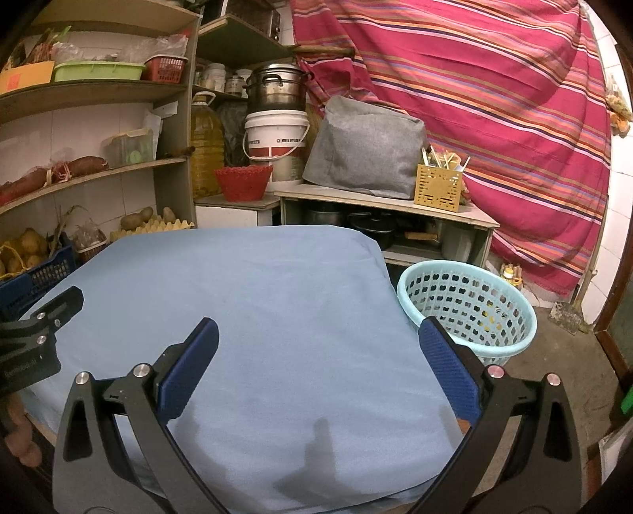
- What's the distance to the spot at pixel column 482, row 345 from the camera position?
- 21.9 cm.
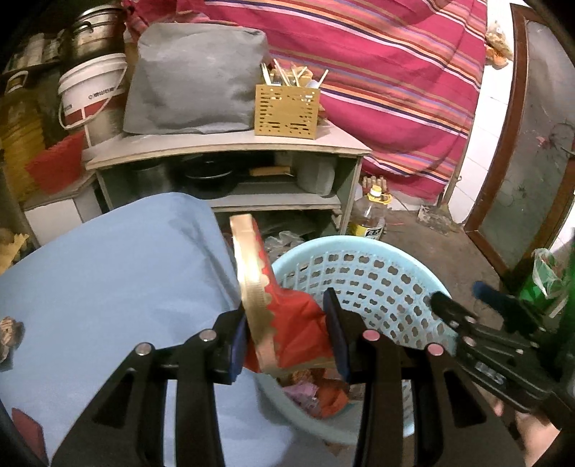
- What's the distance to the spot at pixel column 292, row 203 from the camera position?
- 65.2 cm.
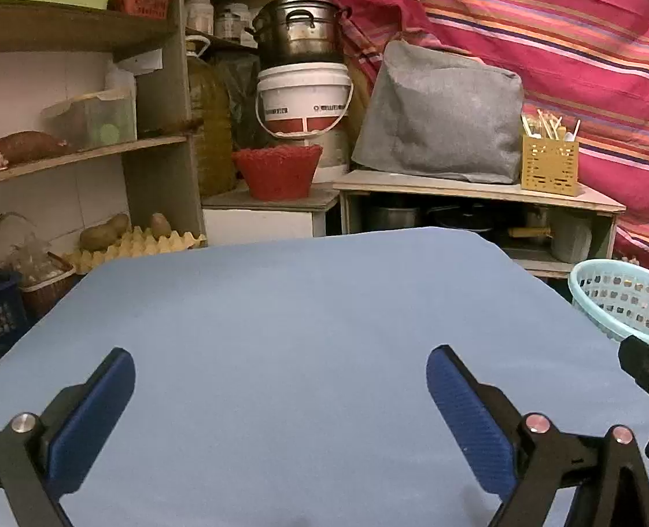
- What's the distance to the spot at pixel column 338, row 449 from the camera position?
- 23.8 cm.
